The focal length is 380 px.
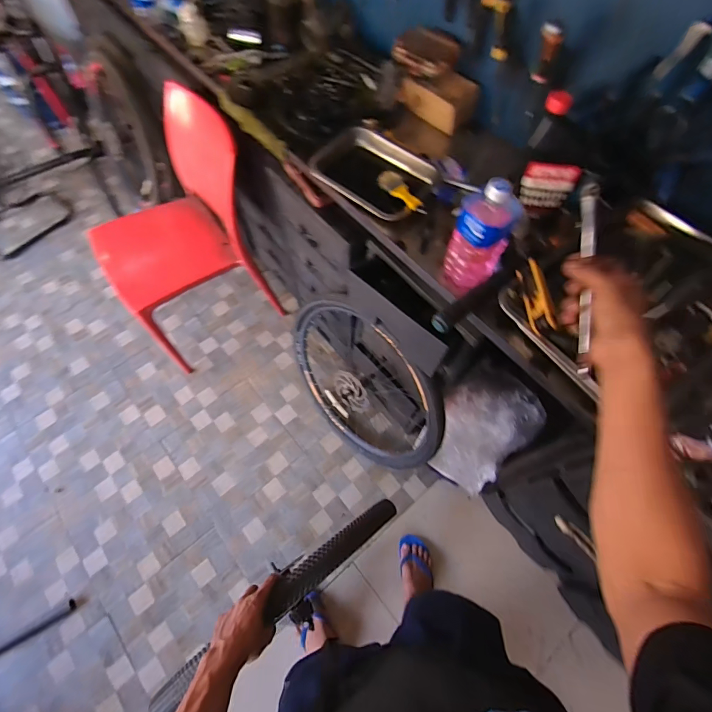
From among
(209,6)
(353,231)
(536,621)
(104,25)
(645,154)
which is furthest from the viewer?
(104,25)

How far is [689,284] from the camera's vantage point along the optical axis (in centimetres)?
57.3

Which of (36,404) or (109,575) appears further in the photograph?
(36,404)

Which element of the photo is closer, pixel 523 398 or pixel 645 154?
pixel 645 154

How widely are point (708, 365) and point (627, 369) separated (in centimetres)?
34.2

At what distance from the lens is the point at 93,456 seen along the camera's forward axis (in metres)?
1.457

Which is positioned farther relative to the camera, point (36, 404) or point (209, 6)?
point (36, 404)

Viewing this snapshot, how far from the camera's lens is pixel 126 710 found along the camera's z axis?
1142 millimetres

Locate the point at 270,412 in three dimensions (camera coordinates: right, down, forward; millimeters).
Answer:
(-340, 226, 1530)

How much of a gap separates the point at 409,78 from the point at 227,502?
4.598 ft

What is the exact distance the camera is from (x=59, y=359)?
172.2 cm

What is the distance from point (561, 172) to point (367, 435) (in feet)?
3.318

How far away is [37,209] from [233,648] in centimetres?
234.0

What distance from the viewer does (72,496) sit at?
1372 millimetres

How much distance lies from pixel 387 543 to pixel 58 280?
5.964 ft

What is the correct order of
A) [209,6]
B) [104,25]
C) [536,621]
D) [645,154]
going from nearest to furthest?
[645,154]
[209,6]
[536,621]
[104,25]

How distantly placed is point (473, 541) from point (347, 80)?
1.492m

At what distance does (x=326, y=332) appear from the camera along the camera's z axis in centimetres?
166.4

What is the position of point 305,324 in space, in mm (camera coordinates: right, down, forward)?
(-167, -105, 1284)

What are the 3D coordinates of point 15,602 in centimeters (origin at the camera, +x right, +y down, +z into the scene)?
(-110.4, 79.8, 124.8)

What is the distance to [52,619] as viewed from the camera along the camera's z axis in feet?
4.049

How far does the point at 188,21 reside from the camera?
102.9 centimetres

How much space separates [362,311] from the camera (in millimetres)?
1017
